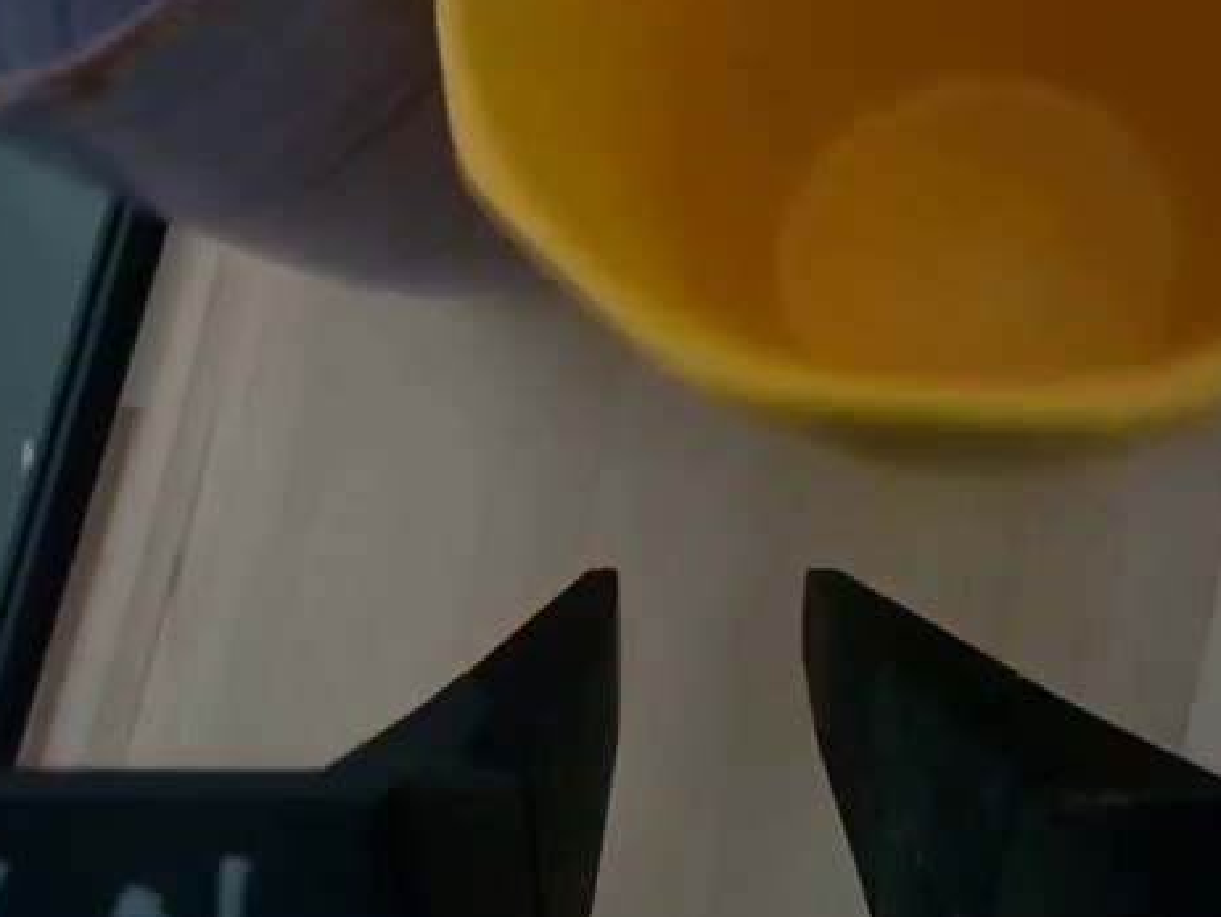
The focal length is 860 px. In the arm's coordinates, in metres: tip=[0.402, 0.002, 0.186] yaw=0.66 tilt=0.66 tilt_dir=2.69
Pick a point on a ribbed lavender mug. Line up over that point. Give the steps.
Ribbed lavender mug: pixel (239, 99)
Spot straight below the gripper: (866, 646)
Gap right in the picture ≈ -0.040 m
Gap up in the picture ≈ 0.054 m
Picture right, in the arm's axes = (cos(yaw), sin(yaw)) = (cos(0.66), sin(0.66)) = (0.790, 0.613)
Picture up, in the arm's axes = (-sin(yaw), cos(yaw)) = (-0.613, 0.790)
Move = gap right × picture right + gap up × picture up = -0.040 × (0.790, 0.613) + 0.054 × (-0.613, 0.790) = (-0.065, 0.018) m
Target = tip + move = (0.402, 0.002) + (-0.065, 0.018) = (0.337, 0.020) m
Distance to move = √((-0.065)² + 0.018²) = 0.067 m
Lined up before the move (within 0.02 m)? 0.067 ≥ 0.02, so no
